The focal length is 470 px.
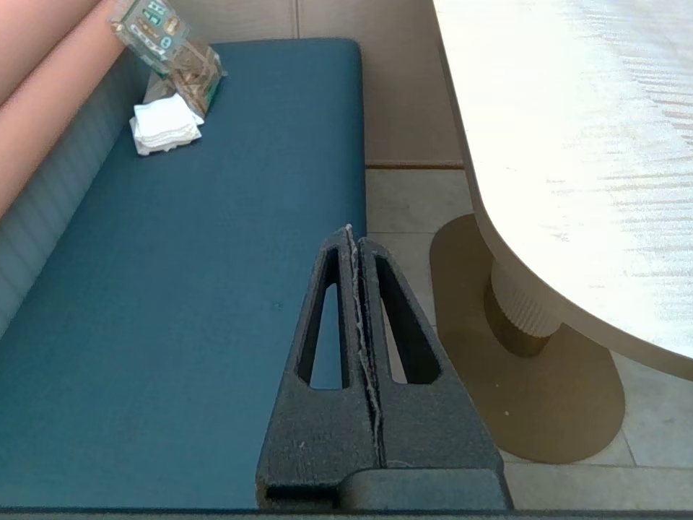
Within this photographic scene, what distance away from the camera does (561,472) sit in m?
1.054

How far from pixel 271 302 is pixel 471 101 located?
0.411 meters

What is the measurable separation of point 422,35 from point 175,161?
2.932 ft

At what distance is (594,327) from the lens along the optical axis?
329 mm

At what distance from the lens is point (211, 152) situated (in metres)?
1.013

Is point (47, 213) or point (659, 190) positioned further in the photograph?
point (47, 213)

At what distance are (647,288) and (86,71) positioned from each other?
0.927 meters

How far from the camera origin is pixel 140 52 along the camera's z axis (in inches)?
38.50

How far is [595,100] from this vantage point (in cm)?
50.6

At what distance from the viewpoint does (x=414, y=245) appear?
158.3 cm

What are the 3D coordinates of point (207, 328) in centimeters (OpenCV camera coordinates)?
(-21.2, 10.5, 70.2)

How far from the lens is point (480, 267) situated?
1.432 m

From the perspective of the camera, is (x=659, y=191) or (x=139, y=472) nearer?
(x=659, y=191)

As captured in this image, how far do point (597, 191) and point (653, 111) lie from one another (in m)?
0.156

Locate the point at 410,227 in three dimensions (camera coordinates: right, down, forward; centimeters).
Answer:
(21.4, -11.1, 163.7)

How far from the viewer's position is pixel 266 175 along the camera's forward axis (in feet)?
3.138

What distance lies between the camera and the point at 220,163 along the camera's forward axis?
38.74 inches

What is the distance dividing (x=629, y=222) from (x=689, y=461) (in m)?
1.001

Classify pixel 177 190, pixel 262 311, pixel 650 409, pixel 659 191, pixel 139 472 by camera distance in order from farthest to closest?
pixel 650 409 → pixel 177 190 → pixel 262 311 → pixel 139 472 → pixel 659 191

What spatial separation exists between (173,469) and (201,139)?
2.385ft

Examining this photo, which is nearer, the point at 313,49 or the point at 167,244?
the point at 167,244

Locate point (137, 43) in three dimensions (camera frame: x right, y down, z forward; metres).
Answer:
(-0.445, -0.460, 0.966)

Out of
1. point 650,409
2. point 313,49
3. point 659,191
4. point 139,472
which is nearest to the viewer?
point 659,191
